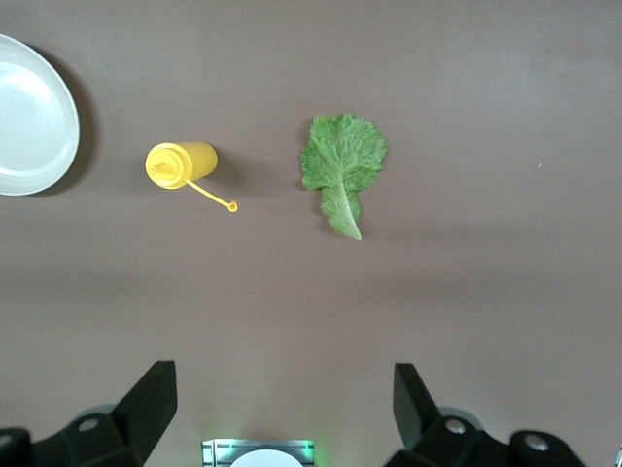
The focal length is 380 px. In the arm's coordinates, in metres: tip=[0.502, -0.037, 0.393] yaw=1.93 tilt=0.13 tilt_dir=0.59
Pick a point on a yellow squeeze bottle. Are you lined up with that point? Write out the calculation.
Yellow squeeze bottle: at (182, 163)
Spot straight below the gripper: (295, 211)
Gap right in the image ≈ -0.111 m
Gap up in the image ≈ 0.078 m
Image right, in the arm's axes = (cos(yaw), sin(yaw)) = (cos(1.93), sin(1.93)) = (-0.352, 0.936)
Image up, in the arm's axes = (-sin(yaw), cos(yaw)) = (-0.936, -0.352)
Move = gap right × image right + gap up × image up = -0.111 × (-0.352, 0.936) + 0.078 × (-0.936, -0.352) = (-0.034, -0.131) m
Goal = tip + move = (0.502, -0.037) + (-0.034, -0.131) = (0.468, -0.168) m
Length of the move = √((-0.034)² + (-0.131)²) = 0.135 m
Lined up (within 0.02 m)? 0.135 ≥ 0.02, so no
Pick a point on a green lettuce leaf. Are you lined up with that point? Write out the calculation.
Green lettuce leaf: at (342, 165)
Spot straight below the gripper: (295, 211)
Gap right in the image ≈ 0.066 m
Gap up in the image ≈ 0.065 m
Image right, in the arm's axes = (cos(yaw), sin(yaw)) = (cos(1.93), sin(1.93)) = (-0.352, 0.936)
Image up, in the arm's axes = (-sin(yaw), cos(yaw)) = (-0.936, -0.352)
Move = gap right × image right + gap up × image up = 0.066 × (-0.352, 0.936) + 0.065 × (-0.936, -0.352) = (-0.084, 0.039) m
Goal = tip + move = (0.502, -0.037) + (-0.084, 0.039) = (0.418, 0.002) m
Length of the move = √((-0.084)² + 0.039²) = 0.093 m
Lined up (within 0.02 m)? 0.093 ≥ 0.02, so no
